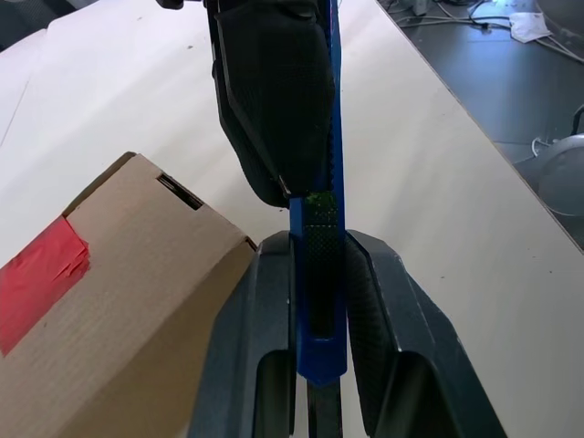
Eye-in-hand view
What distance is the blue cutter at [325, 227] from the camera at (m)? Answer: 0.092
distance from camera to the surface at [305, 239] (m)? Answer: 0.091
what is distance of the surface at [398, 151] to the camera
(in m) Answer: 0.244
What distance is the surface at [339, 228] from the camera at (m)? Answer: 0.092
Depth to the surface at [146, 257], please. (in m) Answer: 0.109
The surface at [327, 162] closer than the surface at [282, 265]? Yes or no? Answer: no
